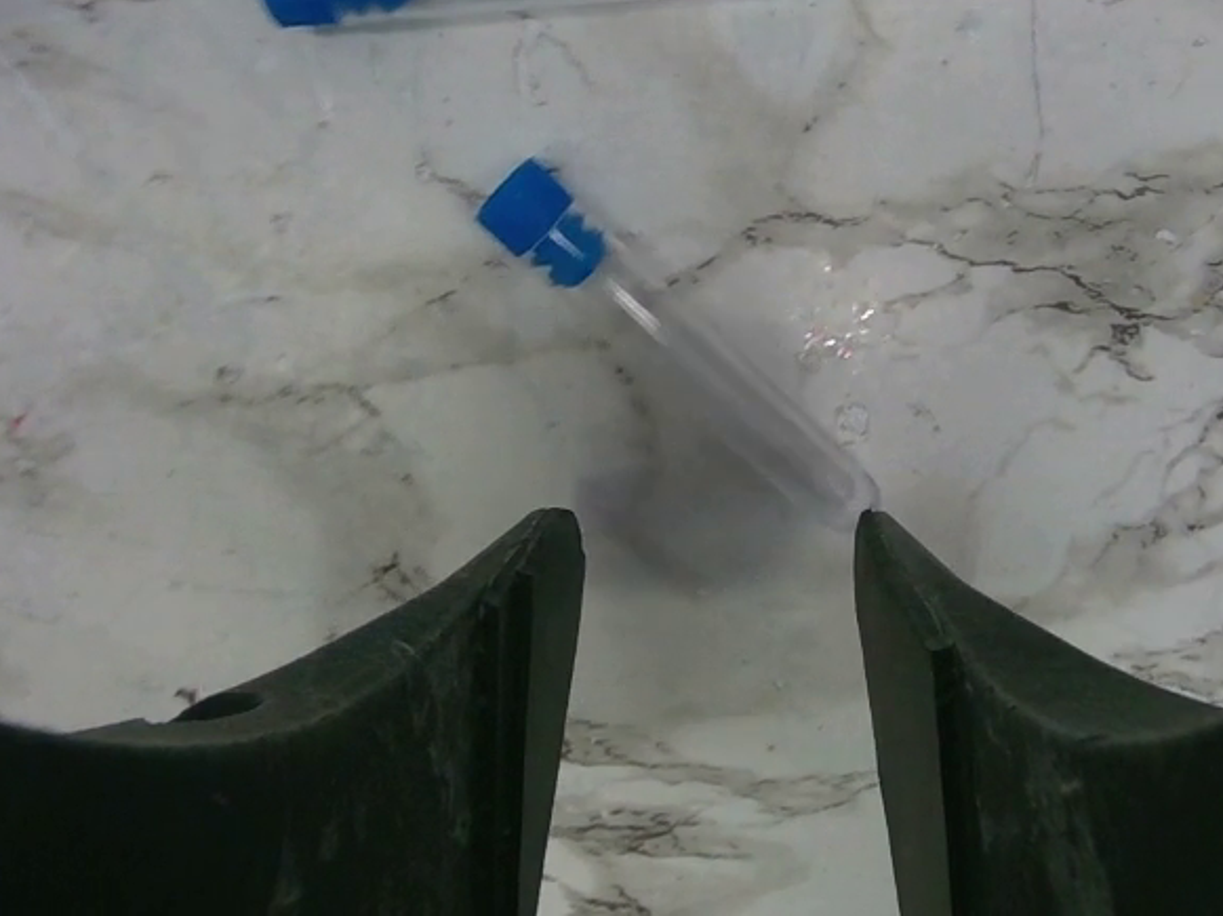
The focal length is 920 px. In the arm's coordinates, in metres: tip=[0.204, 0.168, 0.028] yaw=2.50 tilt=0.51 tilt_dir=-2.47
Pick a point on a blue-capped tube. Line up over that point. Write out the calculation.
Blue-capped tube: pixel (529, 215)
Where the gripper would land: (706, 486)
Offset right in the image ≈ -0.026 m
Offset up in the image ≈ 0.050 m
Image right, in the arm's axes = (cos(yaw), sin(yaw)) = (cos(2.50), sin(2.50)) = (-0.801, 0.598)
Image up, in the arm's axes = (-sin(yaw), cos(yaw)) = (-0.598, -0.801)
Move = offset right × image right + offset up × image up = -0.026 × (-0.801, 0.598) + 0.050 × (-0.598, -0.801) = (-0.009, -0.056) m
New position = tip + move = (0.204, 0.168) + (-0.009, -0.056) = (0.195, 0.112) m
Length of the move = √((-0.009)² + (-0.056)²) = 0.057 m
Lined up to begin with (within 0.02 m)? 0.057 ≥ 0.02, so no
